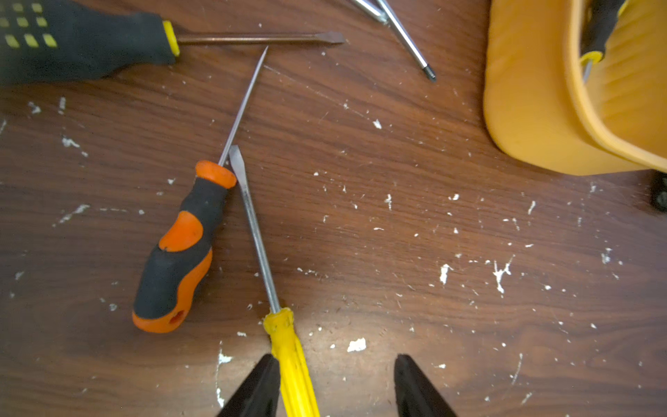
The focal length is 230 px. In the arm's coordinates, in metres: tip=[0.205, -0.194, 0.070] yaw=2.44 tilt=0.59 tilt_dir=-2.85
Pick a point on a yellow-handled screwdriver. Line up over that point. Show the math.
Yellow-handled screwdriver: at (289, 353)
Going straight down, the gripper lands at: (304, 313)
Gap right in the picture: about -0.012 m
Gap up in the picture: about -0.014 m
Picture right, in the arm's axes = (cos(yaw), sin(yaw)) = (cos(2.44), sin(2.44)) = (-0.764, 0.645)
Picture up, in the arm's axes = (-sin(yaw), cos(yaw)) = (-0.645, -0.764)
Move = gap right * picture right + gap up * picture up = -0.012 * (-0.764, 0.645) + (-0.014) * (-0.645, -0.764) = (0.018, 0.003) m
New position = tip + move = (0.205, -0.194) + (0.018, 0.003) = (0.223, -0.191) m
Distance to move = sqrt(0.018^2 + 0.003^2) = 0.018 m
Lined up before the move (within 0.02 m)? 0.018 < 0.02, so yes
